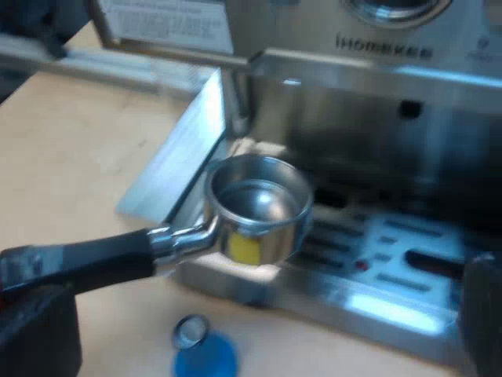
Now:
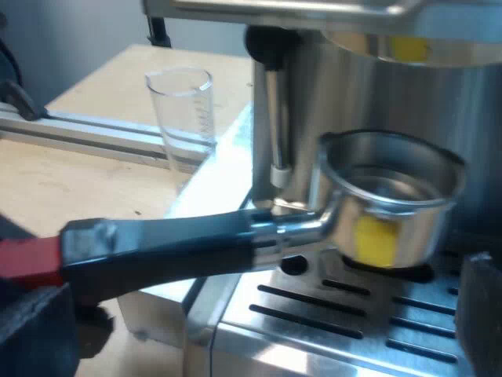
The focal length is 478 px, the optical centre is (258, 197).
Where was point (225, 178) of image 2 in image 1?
[207, 118]
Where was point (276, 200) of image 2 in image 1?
[243, 139]
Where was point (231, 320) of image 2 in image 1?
hidden
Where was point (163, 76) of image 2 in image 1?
hidden
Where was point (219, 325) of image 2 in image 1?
hidden
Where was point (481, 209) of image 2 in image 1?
[393, 150]
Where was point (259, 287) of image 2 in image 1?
hidden
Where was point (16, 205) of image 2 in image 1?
[50, 137]
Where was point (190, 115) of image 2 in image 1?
[175, 66]
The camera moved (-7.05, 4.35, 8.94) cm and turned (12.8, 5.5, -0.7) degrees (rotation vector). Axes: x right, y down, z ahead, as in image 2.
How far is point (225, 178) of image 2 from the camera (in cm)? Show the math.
Same point in image 1: (207, 118)
Lens distortion: small
Without the rotation = (207, 118) rotated by (-12.8, -5.5, 0.7) degrees = (161, 224)
Parallax in x = 161 - 225 = -64 px
Pixels from centre = 161 - 258 = -97 px
Depth = (focal length · move right - pixels from centre · move ahead) / parallax = (478 · (-7.05) - (-97) · 8.94) / (-64) = (-3369.9 - (-867.18)) / (-64) = -2502.72 / (-64) = 39.1 cm
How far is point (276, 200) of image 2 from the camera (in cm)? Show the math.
Same point in image 1: (243, 139)
Lens distortion: small
Without the rotation = (243, 139) rotated by (-12.8, -5.5, 0.7) degrees = (197, 246)
Parallax in x = 197 - 276 = -79 px
Pixels from centre = 197 - 258 = -61 px
Depth = (focal length · move right - pixels from centre · move ahead) / parallax = (478 · (-7.05) - (-61) · 8.94) / (-79) = (-3369.9 - (-545.34)) / (-79) = -2824.56 / (-79) = 35.8 cm
